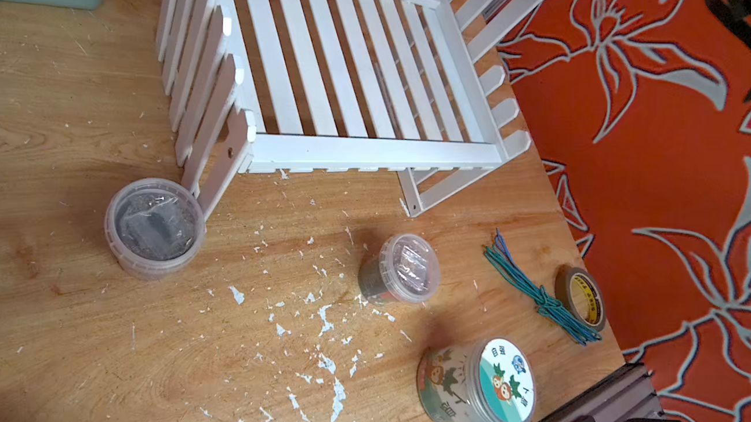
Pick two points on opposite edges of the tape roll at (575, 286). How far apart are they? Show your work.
Real size: about 10.9 cm
Edge pixels: (560, 270), (605, 324)
Apparent size = sqrt((605 - 560)^2 + (324 - 270)^2) = 70 px
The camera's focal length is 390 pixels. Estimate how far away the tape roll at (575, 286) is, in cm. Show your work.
Distance from the camera = focal length * real size / apparent size = 390 * 10.9 / 70 = 60.7 cm
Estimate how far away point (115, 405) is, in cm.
29.8
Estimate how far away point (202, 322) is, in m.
0.348
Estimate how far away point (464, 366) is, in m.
0.388
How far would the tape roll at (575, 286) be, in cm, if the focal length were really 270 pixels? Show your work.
Distance from the camera = focal length * real size / apparent size = 270 * 10.9 / 70 = 42.0 cm
